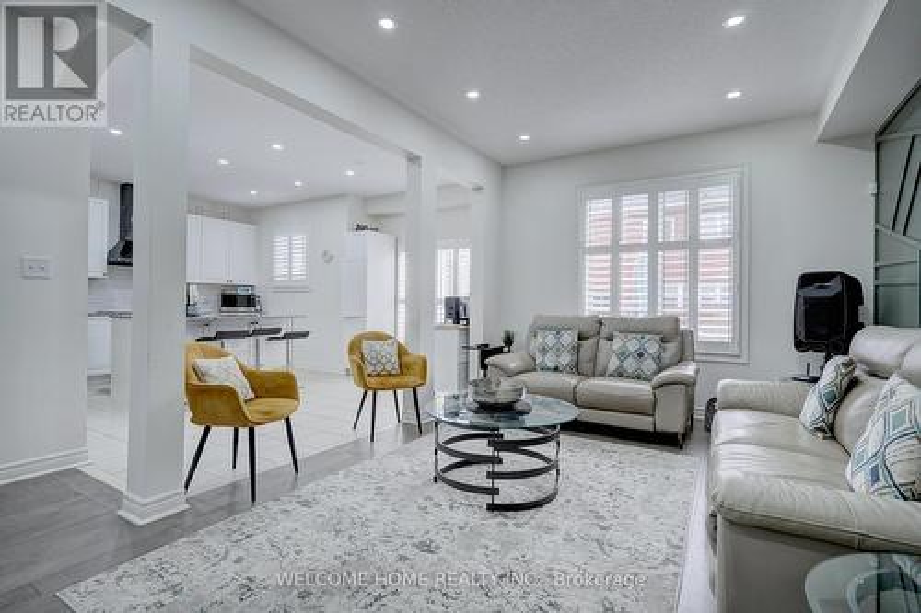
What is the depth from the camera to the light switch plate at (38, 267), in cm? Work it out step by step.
Edge pixels: (21, 267), (51, 267)
Real size across the line of sight ≈ 19.5 cm
Apparent size = 51 − 21 = 30 px
Focal length ≈ 460 px
Distance from the camera = focal length × real size ÷ apparent size = 460 × 19.5 ÷ 30 = 299.0 cm
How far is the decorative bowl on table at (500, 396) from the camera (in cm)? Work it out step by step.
Edge pixels: (469, 393), (523, 395)
Real size across the line of sight ≈ 34.1 cm
Apparent size = √((523 − 469)² + (395 − 393)²) = 54 px
Distance from the camera = focal length × real size ÷ apparent size = 460 × 34.1 ÷ 54 = 290.5 cm
